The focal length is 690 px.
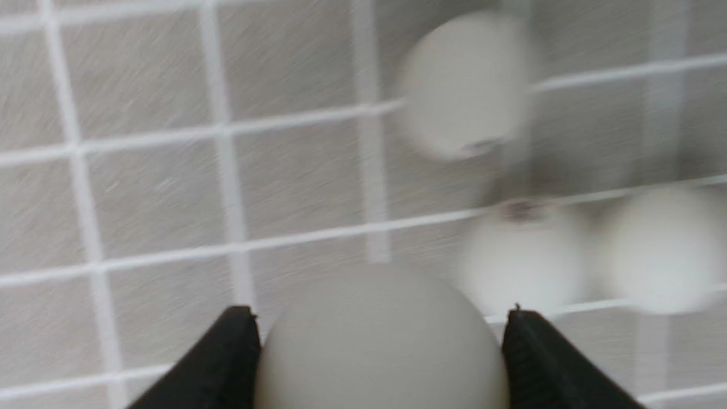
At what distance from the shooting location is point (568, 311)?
25.3 cm

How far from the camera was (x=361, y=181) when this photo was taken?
23.7 centimetres

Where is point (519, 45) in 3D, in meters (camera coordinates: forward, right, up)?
(0.227, 0.052, 0.053)

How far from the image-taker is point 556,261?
24.7 cm

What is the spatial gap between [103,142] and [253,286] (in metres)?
0.070

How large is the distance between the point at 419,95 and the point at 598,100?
0.061 metres

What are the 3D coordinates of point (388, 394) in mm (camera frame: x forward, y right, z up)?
(96, 3, -26)

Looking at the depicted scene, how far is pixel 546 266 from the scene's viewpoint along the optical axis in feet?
0.812

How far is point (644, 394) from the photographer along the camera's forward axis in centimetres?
26.2

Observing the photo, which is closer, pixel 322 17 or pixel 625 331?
pixel 322 17

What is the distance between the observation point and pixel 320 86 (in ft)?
0.747

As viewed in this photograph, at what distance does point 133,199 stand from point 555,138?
14.5 cm

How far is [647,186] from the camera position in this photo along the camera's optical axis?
242 millimetres

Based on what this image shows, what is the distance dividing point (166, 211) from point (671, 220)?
6.87 inches

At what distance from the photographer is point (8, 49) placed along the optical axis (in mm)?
220

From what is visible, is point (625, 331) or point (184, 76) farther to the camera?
point (625, 331)

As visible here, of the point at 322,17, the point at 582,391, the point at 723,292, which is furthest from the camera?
the point at 723,292

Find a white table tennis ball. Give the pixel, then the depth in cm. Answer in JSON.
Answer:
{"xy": [382, 363], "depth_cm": 9.9}
